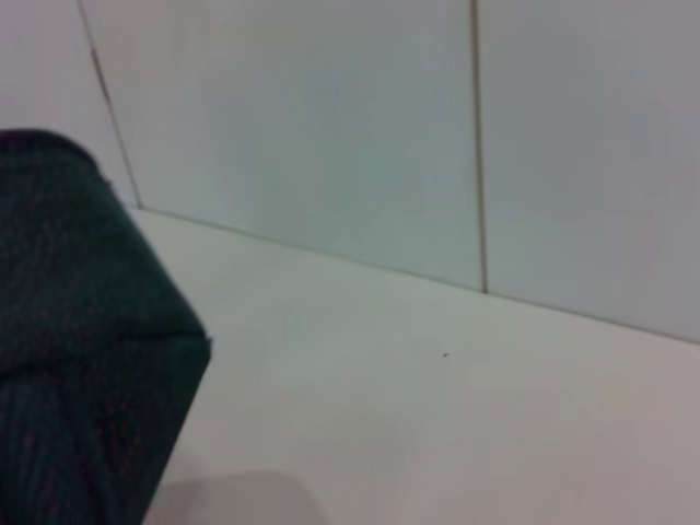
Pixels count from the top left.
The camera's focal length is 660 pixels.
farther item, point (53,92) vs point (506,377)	point (53,92)
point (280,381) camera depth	38.8 cm
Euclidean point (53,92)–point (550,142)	49.5 cm
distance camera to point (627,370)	36.1 cm
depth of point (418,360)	39.2 cm
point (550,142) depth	36.0 cm
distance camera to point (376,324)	43.2 cm
